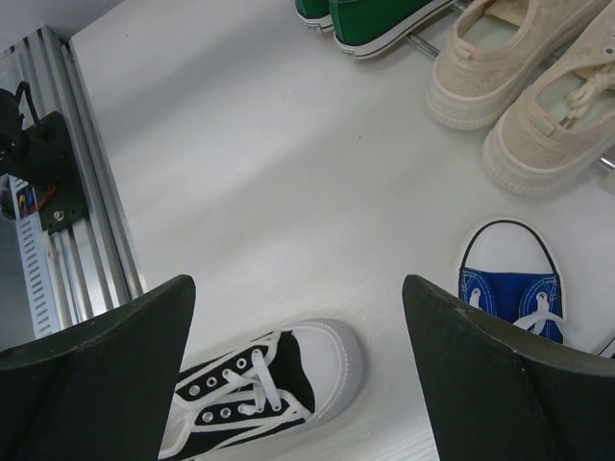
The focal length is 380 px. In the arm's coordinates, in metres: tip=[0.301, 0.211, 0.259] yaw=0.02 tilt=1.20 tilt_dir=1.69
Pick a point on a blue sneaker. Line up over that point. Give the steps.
Blue sneaker: pixel (509, 276)
Where the gripper would land: (361, 327)
Gap right in the image ≈ 0.131 m
Gap up in the image ≈ 0.036 m
Image right, in the arm's axes = (cos(yaw), sin(yaw)) = (cos(0.02), sin(0.02)) = (1.000, 0.020)
Image up, in the arm's axes = (-sin(yaw), cos(yaw)) = (-0.020, 1.000)
Move = gap right × image right + gap up × image up = 0.131 × (1.000, 0.020) + 0.036 × (-0.020, 1.000) = (0.130, 0.039) m
New position = tip + move = (0.301, 0.211) + (0.130, 0.039) = (0.431, 0.250) m
Distance to move = √(0.130² + 0.039²) = 0.136 m
Already lined up (within 0.02 m)? 0.136 ≥ 0.02, so no
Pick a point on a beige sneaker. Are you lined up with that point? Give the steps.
Beige sneaker: pixel (501, 40)
Where the gripper would land: (361, 327)
Gap right in the image ≈ 0.140 m
Gap up in the image ≈ 0.231 m
Image right, in the arm's axes = (cos(yaw), sin(yaw)) = (cos(0.02), sin(0.02)) = (1.000, 0.020)
Image up, in the arm's axes = (-sin(yaw), cos(yaw)) = (-0.020, 1.000)
Move = gap right × image right + gap up × image up = 0.140 × (1.000, 0.020) + 0.231 × (-0.020, 1.000) = (0.135, 0.234) m
New position = tip + move = (0.301, 0.211) + (0.135, 0.234) = (0.436, 0.445) m
Distance to move = √(0.135² + 0.234²) = 0.270 m
Lined up (within 0.02 m)? 0.270 ≥ 0.02, so no
